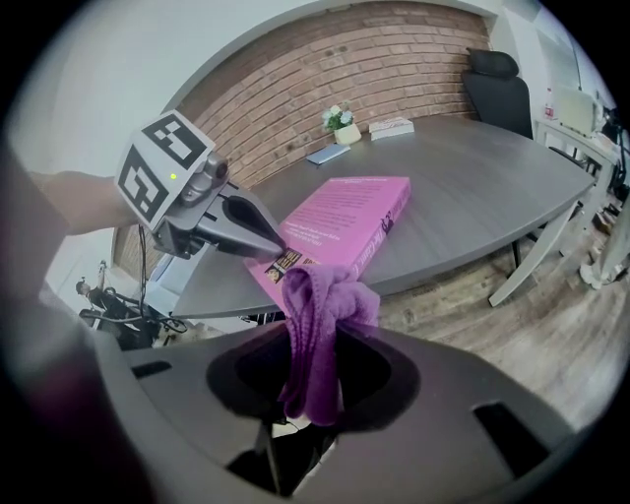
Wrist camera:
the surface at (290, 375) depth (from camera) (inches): 3.2
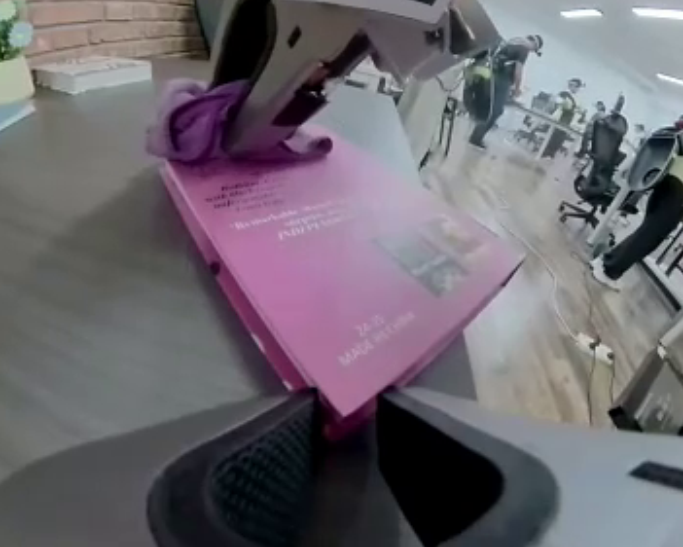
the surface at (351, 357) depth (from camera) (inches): 3.9
